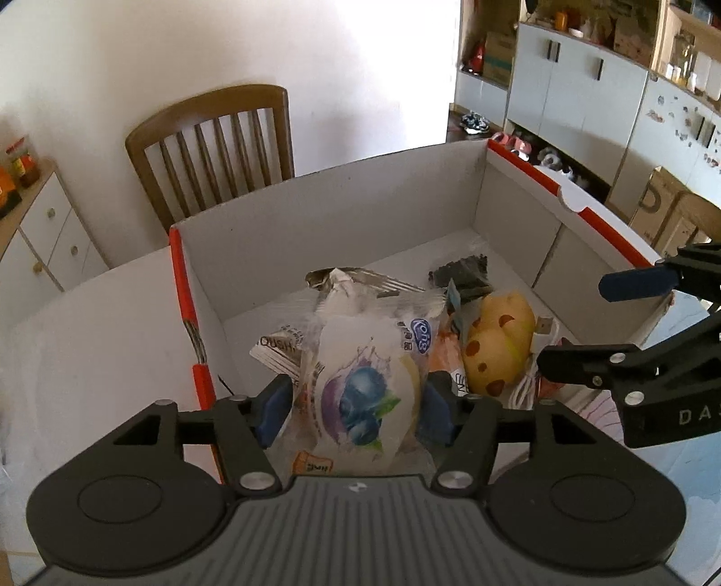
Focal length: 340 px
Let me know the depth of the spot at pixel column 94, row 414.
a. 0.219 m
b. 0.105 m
a
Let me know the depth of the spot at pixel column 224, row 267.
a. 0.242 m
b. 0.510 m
a
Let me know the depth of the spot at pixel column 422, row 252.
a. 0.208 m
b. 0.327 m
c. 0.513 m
b
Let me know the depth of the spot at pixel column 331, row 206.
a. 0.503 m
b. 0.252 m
b
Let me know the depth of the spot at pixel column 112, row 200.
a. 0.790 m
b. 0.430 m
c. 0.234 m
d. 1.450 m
a
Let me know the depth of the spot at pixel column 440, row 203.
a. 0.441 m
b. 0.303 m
b
